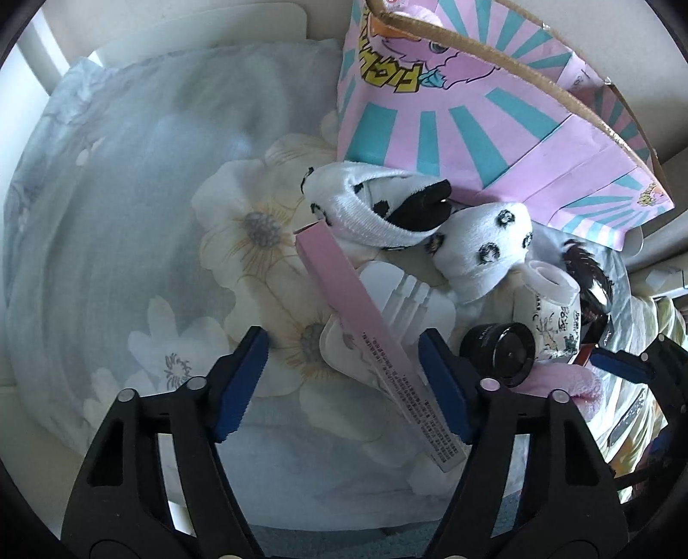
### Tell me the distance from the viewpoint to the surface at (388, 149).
0.124 metres

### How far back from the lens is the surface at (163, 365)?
0.117 metres

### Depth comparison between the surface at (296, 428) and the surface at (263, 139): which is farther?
the surface at (263, 139)

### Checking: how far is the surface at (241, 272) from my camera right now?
0.135 metres

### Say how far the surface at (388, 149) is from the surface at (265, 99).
0.117 metres

